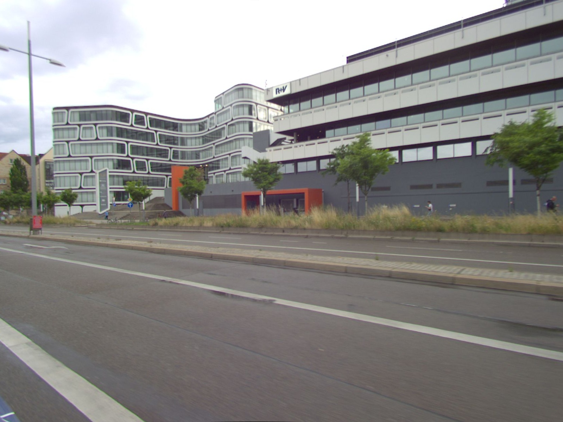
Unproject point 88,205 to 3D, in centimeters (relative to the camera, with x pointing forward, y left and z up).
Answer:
(7582, 4315, 111)

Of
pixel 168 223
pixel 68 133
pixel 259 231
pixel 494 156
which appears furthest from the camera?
pixel 68 133

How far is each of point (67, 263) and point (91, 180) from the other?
248 feet

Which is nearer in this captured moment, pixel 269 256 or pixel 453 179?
pixel 269 256

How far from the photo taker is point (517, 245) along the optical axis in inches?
629

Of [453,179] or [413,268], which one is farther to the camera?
[453,179]

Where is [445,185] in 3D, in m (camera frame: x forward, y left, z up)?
(38.04, -17.03, 2.55)

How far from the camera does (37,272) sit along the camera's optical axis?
8.57 meters

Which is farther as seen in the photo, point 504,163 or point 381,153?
point 504,163

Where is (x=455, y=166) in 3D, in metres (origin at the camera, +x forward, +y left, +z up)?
(37.45, -17.82, 4.43)

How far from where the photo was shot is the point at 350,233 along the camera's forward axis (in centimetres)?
2131

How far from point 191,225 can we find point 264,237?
448 inches

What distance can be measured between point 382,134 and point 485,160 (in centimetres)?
1029

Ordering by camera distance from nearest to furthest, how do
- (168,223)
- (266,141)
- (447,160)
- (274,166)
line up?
(274,166) < (168,223) < (447,160) < (266,141)

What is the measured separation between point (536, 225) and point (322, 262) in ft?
42.1

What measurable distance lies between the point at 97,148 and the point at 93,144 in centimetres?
121

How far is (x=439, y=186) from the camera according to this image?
38.4m

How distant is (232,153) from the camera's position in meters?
78.5

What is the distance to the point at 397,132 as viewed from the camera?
1548 inches

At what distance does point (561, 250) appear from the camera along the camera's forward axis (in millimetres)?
13359

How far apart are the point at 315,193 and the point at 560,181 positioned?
23.5 metres

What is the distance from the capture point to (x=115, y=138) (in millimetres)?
76295

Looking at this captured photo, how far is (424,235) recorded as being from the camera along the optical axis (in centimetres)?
1887
